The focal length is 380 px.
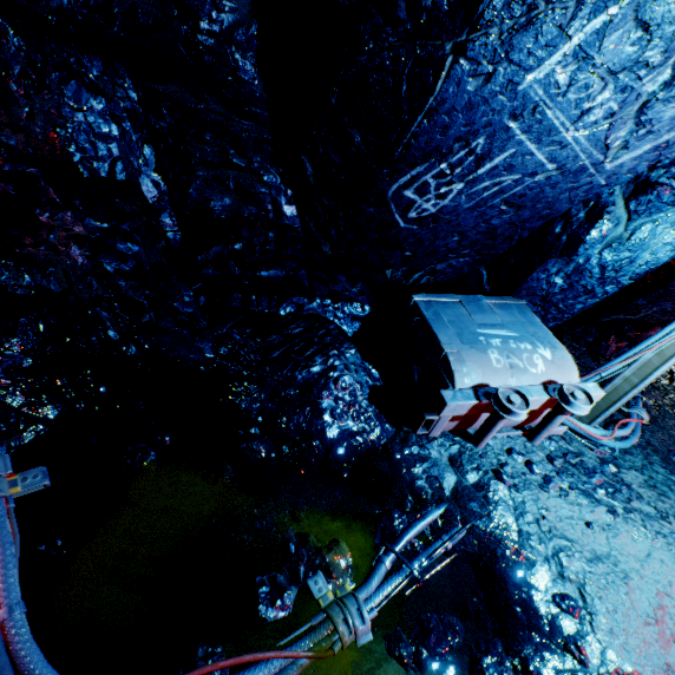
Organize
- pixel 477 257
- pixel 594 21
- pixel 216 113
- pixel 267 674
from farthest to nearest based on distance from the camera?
pixel 477 257, pixel 216 113, pixel 594 21, pixel 267 674

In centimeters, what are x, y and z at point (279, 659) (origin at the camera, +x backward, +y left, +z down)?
(-176, 27, 151)

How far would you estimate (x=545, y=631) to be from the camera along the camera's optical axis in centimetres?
223

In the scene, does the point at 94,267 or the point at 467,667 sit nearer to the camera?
the point at 467,667

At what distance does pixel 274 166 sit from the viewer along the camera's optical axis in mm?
3475

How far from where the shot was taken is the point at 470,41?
2062mm

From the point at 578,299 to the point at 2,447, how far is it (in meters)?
4.70

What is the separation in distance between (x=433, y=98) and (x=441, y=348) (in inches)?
70.0

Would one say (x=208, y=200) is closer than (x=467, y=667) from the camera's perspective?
No

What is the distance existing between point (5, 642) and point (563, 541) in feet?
10.6

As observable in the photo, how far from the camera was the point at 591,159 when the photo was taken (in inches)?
112

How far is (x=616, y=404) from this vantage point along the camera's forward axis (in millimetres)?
3664

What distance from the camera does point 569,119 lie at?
2.53 m

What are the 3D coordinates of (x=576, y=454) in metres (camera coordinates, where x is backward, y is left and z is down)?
(-3.55, -2.24, 1.10)

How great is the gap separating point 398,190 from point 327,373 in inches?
62.9

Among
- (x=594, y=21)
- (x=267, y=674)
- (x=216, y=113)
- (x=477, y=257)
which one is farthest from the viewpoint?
(x=477, y=257)

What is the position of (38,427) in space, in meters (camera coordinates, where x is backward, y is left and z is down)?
(-2.30, 1.83, 0.55)

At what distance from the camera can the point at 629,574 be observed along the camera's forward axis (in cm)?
265

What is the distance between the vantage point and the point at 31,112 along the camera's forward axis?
2.54 meters

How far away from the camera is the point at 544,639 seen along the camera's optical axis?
2.20m

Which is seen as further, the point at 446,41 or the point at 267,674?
the point at 446,41

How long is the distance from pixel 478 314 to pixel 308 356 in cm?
172

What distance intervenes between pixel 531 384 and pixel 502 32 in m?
2.48
